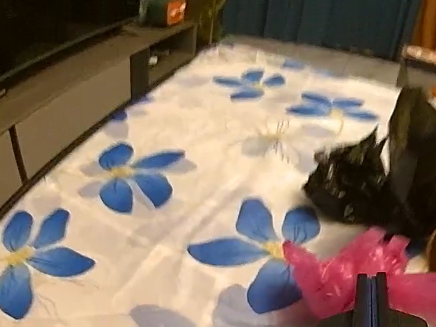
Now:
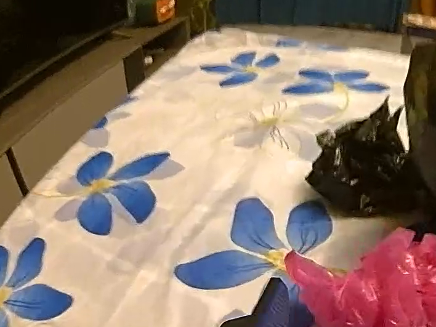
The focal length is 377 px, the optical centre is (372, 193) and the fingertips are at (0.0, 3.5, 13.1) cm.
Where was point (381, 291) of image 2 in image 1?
[355, 272]
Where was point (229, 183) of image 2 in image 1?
[235, 184]
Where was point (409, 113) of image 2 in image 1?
[391, 143]
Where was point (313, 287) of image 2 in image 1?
[303, 267]
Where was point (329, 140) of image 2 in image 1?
[324, 158]
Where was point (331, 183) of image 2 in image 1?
[322, 194]
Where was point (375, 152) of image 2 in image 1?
[362, 172]
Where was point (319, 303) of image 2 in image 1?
[307, 279]
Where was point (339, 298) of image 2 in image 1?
[323, 274]
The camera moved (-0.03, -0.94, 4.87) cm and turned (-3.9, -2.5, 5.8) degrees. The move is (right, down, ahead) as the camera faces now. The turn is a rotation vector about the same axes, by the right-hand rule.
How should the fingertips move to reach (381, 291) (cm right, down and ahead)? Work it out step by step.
Match in image 1: (355, 272)
Lens distortion: small
Without the rotation = (355, 272) rotated by (3.9, 2.5, -5.8) degrees = (378, 246)
Disparity in y = 246 − 291 = -45 px
Pixels from centre = 246 − 193 = 53 px
Depth = (focal length × move down − pixels from centre × move ahead) ÷ disparity = (377 × (-0.94) − 53 × 4.87) ÷ (-45) = (-354.38 − 258.11) ÷ (-45) = -612.49 ÷ (-45) = 13.6 cm
Right of the camera = (x − centre x) × depth ÷ focal length = (381 − 372) × 13.6 ÷ 377 = 0.3 cm
Down from the camera = (y − centre y) × depth ÷ focal length = (291 − 193) × 13.6 ÷ 377 = 3.5 cm
Offset = (right, down, depth) − fingertips = (0.3, 3.5, 13.6) − (0.0, 3.5, 13.1) = (0.3, 0.0, 0.5) cm
Between the fingers? yes
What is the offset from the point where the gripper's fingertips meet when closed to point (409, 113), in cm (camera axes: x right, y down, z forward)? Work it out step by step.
Match in image 1: (391, 143)
Lens distortion: small
Without the rotation = (391, 143) rotated by (3.9, 2.5, -5.8) degrees = (401, 114)
Disparity in x = 401 − 409 = -8 px, too small to triangulate
Depth by eye ≈ 18.1 cm
Right of the camera = (x − centre x) × depth ÷ focal length = (409 − 372) × 18.1 ÷ 377 = 1.8 cm
Down from the camera = (y − centre y) × depth ÷ focal length = (113 − 193) × 18.1 ÷ 377 = -3.8 cm
Offset = (right, down, depth) − fingertips = (1.8, -3.8, 18.1) − (0.0, 3.5, 13.1) = (1.8, -7.3, 5.0) cm
Between the fingers? no
